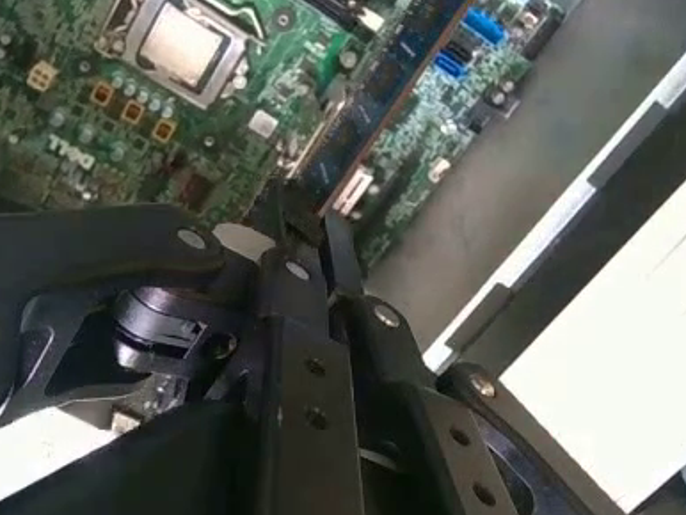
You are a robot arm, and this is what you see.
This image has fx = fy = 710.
depth of the ram at pixel 398,82
Report lengths in inches. Answer in a sentence. Answer: I'd estimate 6.1 inches.
depth of the green motherboard at pixel 54,100
Report lengths in inches. Answer in a sentence. Answer: I'd estimate 14.1 inches.
depth of the spot at pixel 221,242
Report lengths in inches. Answer in a sentence. Answer: I'd estimate 4.9 inches.
depth of the spot at pixel 516,277
Report lengths in inches. Answer in a sentence. Answer: I'd estimate 10.0 inches.
depth of the spot at pixel 422,347
Report lengths in inches. Answer in a sentence. Answer: I'd estimate 12.9 inches.
depth of the spot at pixel 84,327
Report lengths in inches. Answer in a sentence. Answer: I'd estimate 3.9 inches.
Less than 20 inches from the camera: is that where the spot at pixel 569,16 is? True or false? Answer: True
